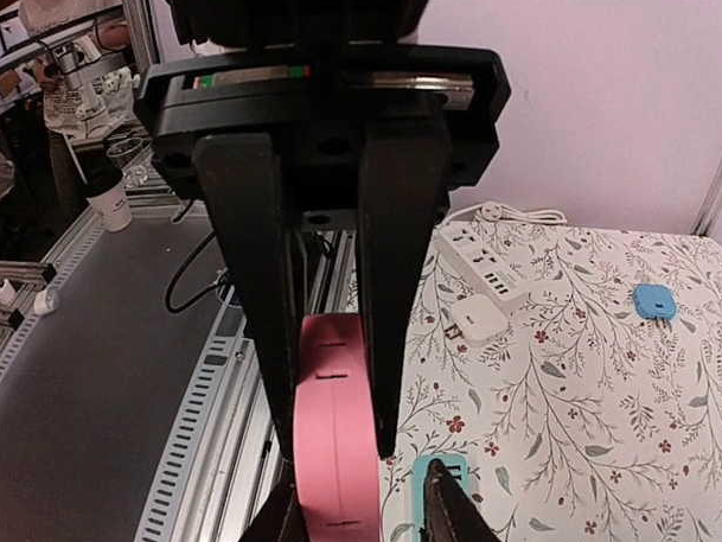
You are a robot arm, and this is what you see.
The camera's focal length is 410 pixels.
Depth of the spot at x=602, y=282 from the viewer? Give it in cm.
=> 52.0
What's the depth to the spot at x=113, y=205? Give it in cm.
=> 63.7
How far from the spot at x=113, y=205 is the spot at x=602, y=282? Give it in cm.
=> 82.6
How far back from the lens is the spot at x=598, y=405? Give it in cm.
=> 38.3
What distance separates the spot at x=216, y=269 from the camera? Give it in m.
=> 0.577
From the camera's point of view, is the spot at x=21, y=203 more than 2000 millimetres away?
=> Yes
